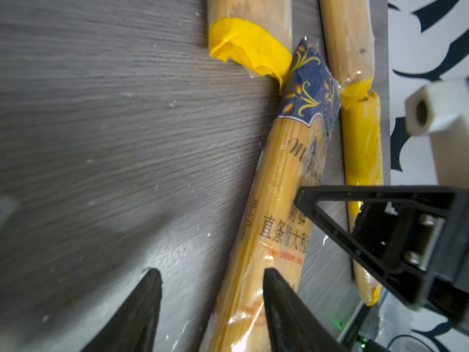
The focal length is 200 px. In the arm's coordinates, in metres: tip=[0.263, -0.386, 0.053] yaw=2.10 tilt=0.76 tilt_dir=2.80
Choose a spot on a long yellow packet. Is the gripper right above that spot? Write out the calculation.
Long yellow packet: pixel (274, 230)
Spot straight below the gripper: (173, 254)
Offset right in the picture ≈ 0.066 m
Offset up in the picture ≈ 0.009 m
Picture right, in the arm's axes = (cos(yaw), sin(yaw)) = (cos(2.10), sin(2.10)) = (-0.505, 0.863)
Picture up, in the arm's axes = (-sin(yaw), cos(yaw)) = (-0.863, -0.505)
Move = offset right · picture right + offset up · picture up = 0.066 · (-0.505, 0.863) + 0.009 · (-0.863, -0.505) = (-0.041, 0.052) m
Goal = tip + move = (0.263, -0.386) + (-0.041, 0.052) = (0.222, -0.334) m
Distance to move = √((-0.041)² + 0.052²) = 0.066 m
Lined up (within 0.02 m)? 0.066 ≥ 0.02, so no
